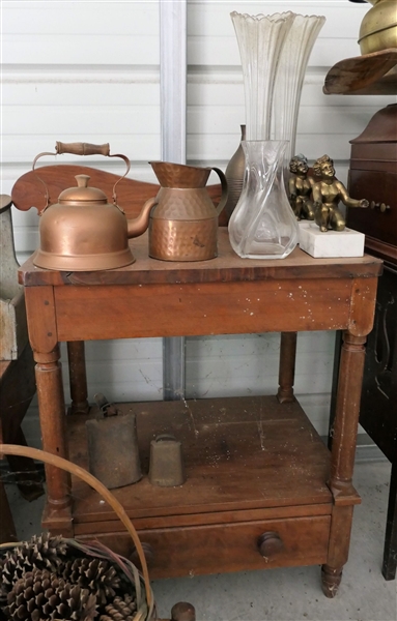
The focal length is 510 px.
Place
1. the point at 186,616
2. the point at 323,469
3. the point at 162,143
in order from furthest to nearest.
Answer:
the point at 162,143 → the point at 323,469 → the point at 186,616

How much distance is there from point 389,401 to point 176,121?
846 mm

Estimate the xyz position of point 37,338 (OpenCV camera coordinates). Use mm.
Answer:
(-267, 47, 854)

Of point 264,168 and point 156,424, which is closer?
point 264,168

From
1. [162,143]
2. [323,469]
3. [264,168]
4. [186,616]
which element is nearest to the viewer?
[186,616]

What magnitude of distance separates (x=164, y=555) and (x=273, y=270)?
0.62 meters

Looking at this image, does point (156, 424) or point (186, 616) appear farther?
point (156, 424)

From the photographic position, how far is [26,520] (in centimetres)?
135

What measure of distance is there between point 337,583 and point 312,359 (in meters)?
0.64

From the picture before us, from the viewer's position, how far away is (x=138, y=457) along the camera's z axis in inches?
42.5

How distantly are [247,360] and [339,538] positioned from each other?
0.61 metres

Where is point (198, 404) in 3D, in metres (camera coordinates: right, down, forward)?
(0.00, 0.26, 1.43)

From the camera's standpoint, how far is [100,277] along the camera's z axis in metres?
0.83

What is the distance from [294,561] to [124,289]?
0.69 meters

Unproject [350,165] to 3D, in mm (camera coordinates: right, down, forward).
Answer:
(370, -354, 1250)

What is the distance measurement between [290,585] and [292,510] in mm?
257

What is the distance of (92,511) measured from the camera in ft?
3.31

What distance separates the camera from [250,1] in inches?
50.6

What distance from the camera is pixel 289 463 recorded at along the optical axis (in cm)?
115

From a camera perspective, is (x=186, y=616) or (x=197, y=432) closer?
(x=186, y=616)

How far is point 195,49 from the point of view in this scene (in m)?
1.30

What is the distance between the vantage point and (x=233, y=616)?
1.09 m

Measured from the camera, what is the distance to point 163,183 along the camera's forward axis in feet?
2.96
